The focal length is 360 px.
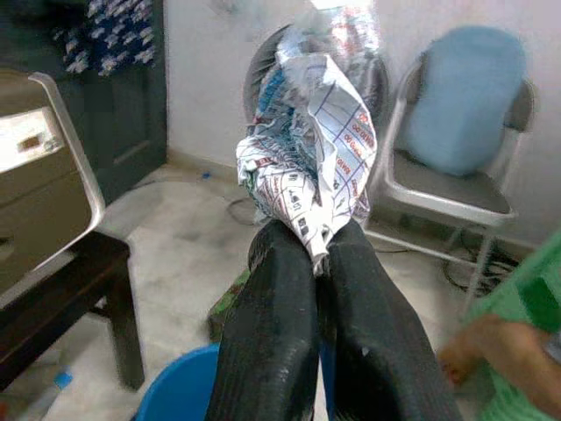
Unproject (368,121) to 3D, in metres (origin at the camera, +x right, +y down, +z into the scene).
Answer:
(0.021, -0.021, 0.086)

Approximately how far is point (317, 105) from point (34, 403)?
3.171 feet

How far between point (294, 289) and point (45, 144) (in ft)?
1.483

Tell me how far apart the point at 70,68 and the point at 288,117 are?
1.084 meters

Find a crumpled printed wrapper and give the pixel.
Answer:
(310, 149)

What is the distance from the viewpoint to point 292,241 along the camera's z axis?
71mm

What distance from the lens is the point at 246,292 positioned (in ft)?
0.210

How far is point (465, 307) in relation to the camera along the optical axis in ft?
3.738

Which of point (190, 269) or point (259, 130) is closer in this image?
point (259, 130)

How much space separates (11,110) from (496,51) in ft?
3.927

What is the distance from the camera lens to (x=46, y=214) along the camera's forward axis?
41.6cm

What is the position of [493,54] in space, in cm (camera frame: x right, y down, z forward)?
(63.2, -45.6, 104.5)

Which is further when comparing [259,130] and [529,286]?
[529,286]

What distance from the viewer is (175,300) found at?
1011 mm

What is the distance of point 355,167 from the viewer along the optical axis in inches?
3.33

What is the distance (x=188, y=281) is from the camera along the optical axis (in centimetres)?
107.0

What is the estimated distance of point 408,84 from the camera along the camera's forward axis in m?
1.157

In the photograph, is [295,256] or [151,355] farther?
[151,355]
